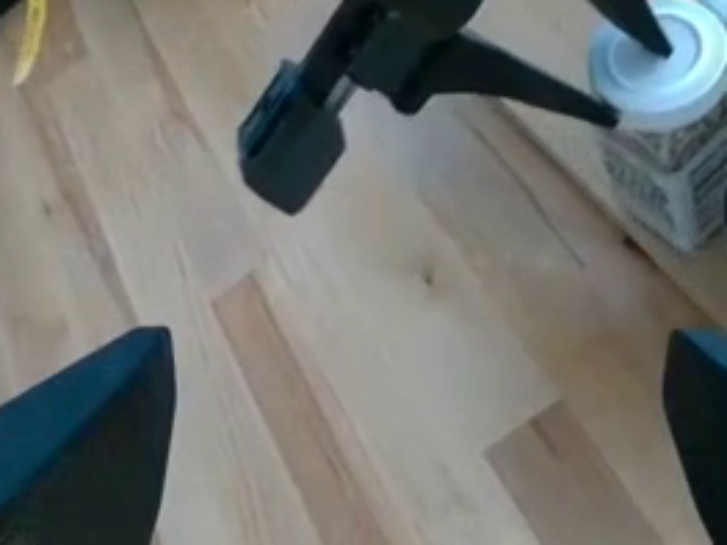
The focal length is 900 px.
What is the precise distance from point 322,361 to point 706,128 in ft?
0.784

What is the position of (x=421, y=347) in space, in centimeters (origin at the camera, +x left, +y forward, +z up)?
(-2.9, 44.8, -3.6)

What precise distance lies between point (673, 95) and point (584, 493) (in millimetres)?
188

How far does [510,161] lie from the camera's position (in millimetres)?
470

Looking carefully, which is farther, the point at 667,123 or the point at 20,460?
the point at 667,123

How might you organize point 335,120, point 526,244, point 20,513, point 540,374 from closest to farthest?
1. point 20,513
2. point 335,120
3. point 540,374
4. point 526,244

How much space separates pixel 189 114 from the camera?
0.576 m

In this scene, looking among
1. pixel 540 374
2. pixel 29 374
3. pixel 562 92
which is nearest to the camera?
pixel 562 92

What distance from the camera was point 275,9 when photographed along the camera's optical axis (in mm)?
583

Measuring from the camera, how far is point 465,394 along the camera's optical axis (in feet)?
1.413

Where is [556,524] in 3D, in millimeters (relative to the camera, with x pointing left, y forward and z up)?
(-82, 392, -107)

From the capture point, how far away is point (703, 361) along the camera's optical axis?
0.098 meters

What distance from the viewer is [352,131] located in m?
0.519

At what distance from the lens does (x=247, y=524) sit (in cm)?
44.9

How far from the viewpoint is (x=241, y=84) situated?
56.8 cm

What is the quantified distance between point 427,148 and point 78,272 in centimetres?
23.5

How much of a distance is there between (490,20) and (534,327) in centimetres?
15.8

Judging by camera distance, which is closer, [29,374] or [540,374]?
[540,374]

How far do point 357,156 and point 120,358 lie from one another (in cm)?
42.2

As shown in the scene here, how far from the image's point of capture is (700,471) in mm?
100

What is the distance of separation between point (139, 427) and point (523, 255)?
0.369 metres

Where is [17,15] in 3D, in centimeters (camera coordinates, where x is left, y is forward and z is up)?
(27.9, 70.0, 20.8)

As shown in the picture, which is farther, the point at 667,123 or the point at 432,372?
the point at 432,372
